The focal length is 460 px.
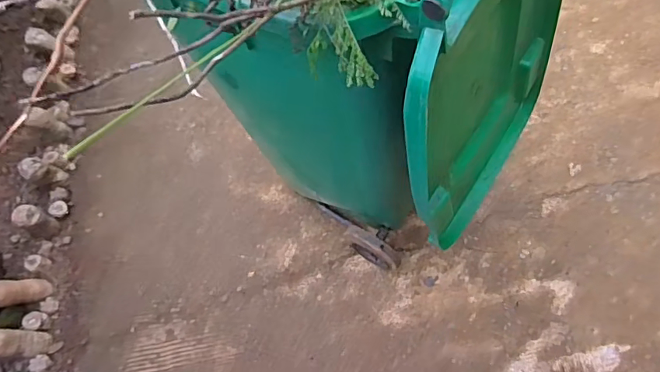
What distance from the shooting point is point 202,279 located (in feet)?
5.010

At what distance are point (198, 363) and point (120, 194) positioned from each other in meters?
0.640

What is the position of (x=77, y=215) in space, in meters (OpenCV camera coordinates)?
(-0.805, 0.104, 1.697)

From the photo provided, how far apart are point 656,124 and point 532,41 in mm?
862

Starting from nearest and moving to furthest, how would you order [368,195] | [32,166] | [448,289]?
[368,195], [448,289], [32,166]

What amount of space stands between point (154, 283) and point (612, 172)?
1540mm

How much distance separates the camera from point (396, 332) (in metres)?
1.339

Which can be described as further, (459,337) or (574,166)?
(574,166)

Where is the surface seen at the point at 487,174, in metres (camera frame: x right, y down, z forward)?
(0.416, -0.030, 1.164)

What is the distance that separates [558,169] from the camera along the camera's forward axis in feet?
4.846

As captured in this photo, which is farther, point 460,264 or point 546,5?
point 460,264

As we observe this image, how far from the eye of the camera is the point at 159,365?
1.428 metres

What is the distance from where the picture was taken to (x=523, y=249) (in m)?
1.369

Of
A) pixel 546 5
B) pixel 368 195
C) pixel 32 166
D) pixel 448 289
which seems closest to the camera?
pixel 546 5

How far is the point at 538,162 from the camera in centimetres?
150.9

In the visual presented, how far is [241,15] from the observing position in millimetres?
466

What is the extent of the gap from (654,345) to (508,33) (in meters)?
1.004

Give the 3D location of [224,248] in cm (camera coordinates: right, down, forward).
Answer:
(-32.9, 20.8, 158.5)

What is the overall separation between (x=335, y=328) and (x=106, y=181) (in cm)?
93.4

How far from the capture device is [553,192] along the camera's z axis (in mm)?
1442

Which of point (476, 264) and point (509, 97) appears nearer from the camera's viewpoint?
point (509, 97)

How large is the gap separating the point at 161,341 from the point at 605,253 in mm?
1387

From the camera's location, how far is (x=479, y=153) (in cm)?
110.8
